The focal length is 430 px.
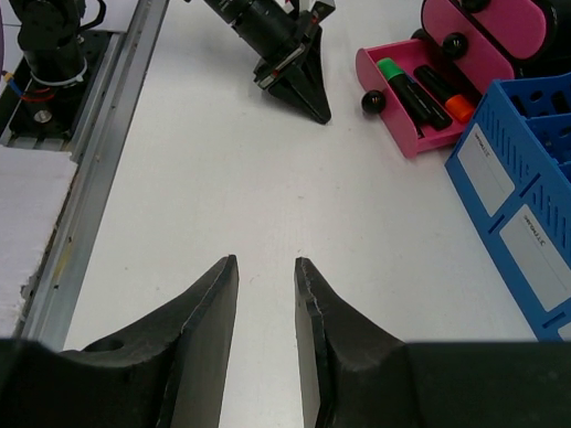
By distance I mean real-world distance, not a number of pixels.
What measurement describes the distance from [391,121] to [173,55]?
0.311m

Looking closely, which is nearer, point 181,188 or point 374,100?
point 181,188

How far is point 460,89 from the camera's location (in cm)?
55.4

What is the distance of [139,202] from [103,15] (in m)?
0.290

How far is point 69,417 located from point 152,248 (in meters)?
0.397

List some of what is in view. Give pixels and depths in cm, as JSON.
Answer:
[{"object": "silver rail", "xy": [106, 159], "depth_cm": 49.0}]

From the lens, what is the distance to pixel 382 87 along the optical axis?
0.537 m

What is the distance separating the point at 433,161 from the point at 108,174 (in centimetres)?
37.7

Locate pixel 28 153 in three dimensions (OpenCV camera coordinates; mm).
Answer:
(-287, -67, 478)

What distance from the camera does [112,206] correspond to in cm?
44.6

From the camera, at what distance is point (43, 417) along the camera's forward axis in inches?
1.47

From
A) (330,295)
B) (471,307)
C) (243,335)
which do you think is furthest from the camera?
(471,307)

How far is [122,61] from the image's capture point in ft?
1.951

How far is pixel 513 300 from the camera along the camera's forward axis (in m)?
0.421

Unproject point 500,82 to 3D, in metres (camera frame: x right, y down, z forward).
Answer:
(0.205, -0.126, 0.412)

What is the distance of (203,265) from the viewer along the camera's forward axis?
0.417 m

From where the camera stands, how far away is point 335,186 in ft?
1.596

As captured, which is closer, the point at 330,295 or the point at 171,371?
the point at 171,371
